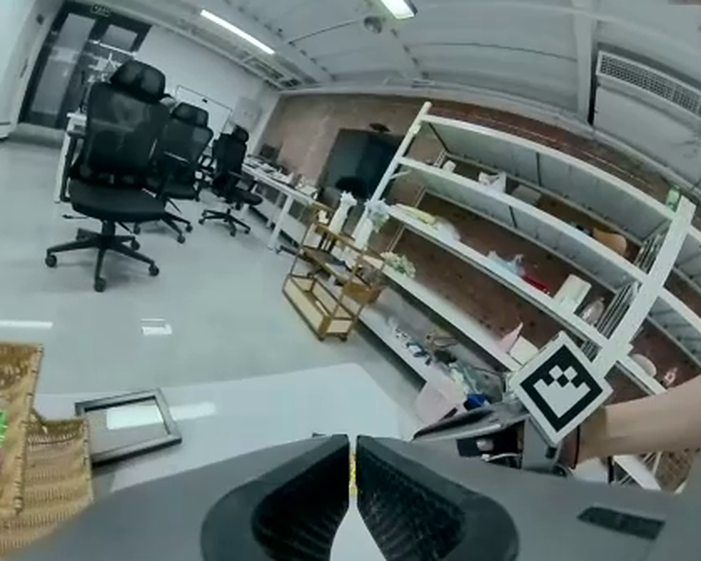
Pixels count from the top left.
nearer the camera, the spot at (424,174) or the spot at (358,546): spot at (358,546)
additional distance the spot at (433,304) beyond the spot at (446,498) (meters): 1.61
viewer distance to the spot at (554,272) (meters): 1.66
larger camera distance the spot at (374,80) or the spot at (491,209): spot at (374,80)
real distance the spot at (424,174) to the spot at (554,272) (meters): 1.29
